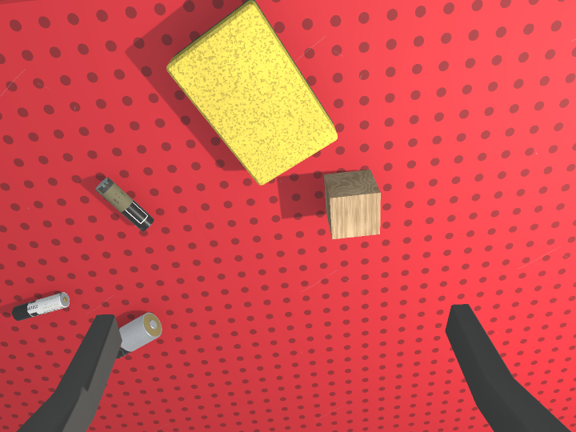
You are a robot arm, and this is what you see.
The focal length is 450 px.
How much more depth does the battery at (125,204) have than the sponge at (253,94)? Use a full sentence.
From the camera, the battery at (125,204) is more distant than the sponge at (253,94) by 5.8 centimeters.
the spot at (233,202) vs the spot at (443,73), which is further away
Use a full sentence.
Between the spot at (233,202) and the spot at (443,73), the object deeper in the scene is the spot at (233,202).
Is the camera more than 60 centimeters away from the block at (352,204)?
No.
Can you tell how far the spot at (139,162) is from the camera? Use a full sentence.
Relative to the camera, the spot at (139,162) sits at a depth of 35.6 centimeters.
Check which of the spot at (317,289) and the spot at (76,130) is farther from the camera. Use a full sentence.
When the spot at (317,289) and the spot at (76,130) are compared by camera distance, the farther is the spot at (317,289).
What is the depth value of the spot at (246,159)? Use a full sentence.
Looking through the camera, the spot at (246,159) is about 32.9 centimeters away.
